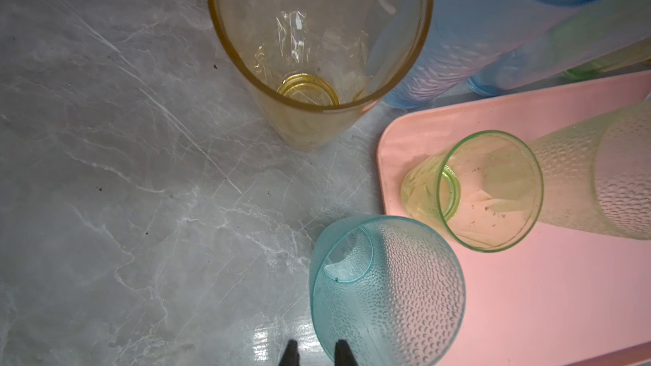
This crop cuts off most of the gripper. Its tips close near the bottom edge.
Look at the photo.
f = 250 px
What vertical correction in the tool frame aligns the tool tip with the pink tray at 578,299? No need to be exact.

down by 4 in

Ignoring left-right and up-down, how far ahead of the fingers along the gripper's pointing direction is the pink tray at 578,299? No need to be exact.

5 in

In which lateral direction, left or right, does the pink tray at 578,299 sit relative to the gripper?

right

